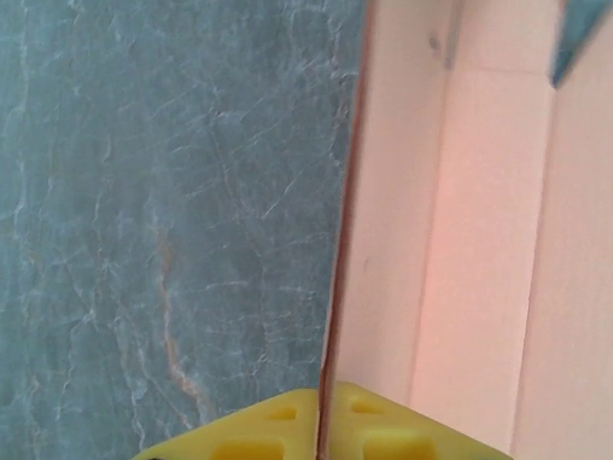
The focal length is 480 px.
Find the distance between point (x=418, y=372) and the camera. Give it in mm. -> Depth: 176 millimetres.
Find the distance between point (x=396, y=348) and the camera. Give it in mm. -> Depth: 175 millimetres.
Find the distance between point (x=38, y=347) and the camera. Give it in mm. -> Depth: 258 millimetres.
